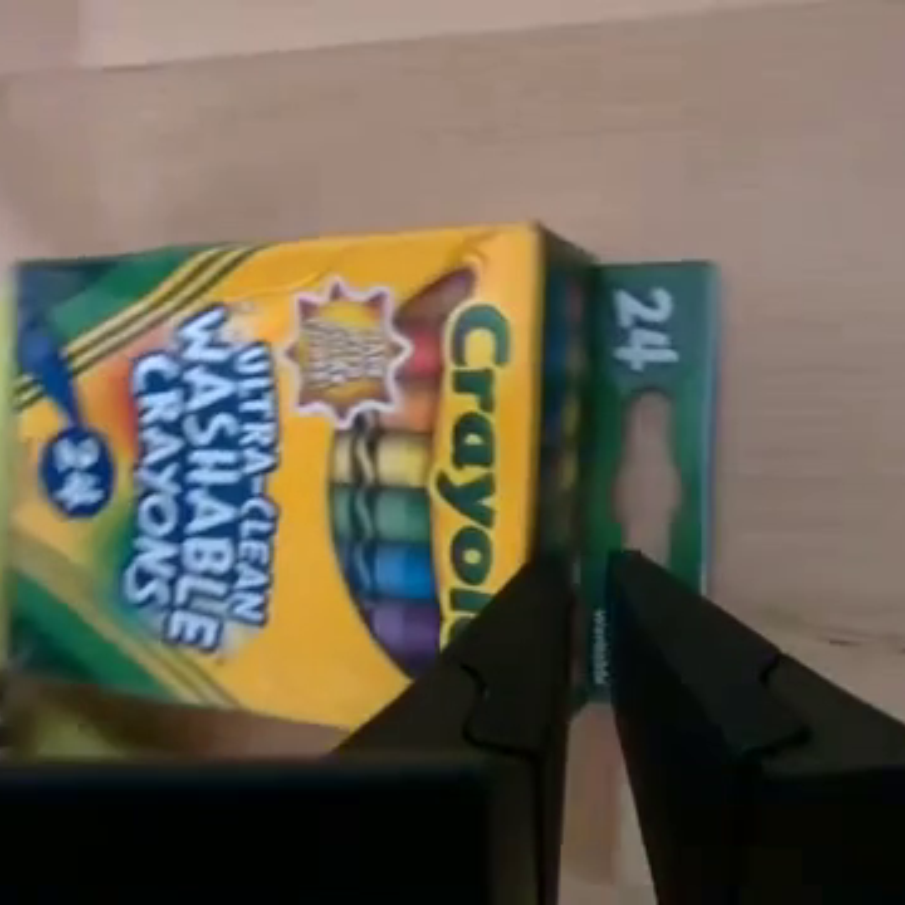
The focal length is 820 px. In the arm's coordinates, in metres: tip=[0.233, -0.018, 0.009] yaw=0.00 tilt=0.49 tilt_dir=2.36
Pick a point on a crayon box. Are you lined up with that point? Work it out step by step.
Crayon box: at (307, 453)
Where the gripper would land: (638, 557)
Gap right in the picture ≈ -0.042 m
Gap up in the picture ≈ 0.018 m
Picture right, in the arm's axes = (cos(yaw), sin(yaw)) = (cos(0.00), sin(0.00)) = (1.000, 0.000)
Picture up, in the arm's axes = (-sin(yaw), cos(yaw)) = (0.000, 1.000)
Move = gap right × picture right + gap up × picture up = -0.042 × (1.000, 0.000) + 0.018 × (0.000, 1.000) = (-0.042, 0.018) m
Goal = tip + move = (0.233, -0.018) + (-0.042, 0.018) = (0.191, 0.000) m
Distance to move = √((-0.042)² + 0.018²) = 0.046 m
Lined up (within 0.02 m)? 0.046 ≥ 0.02, so no
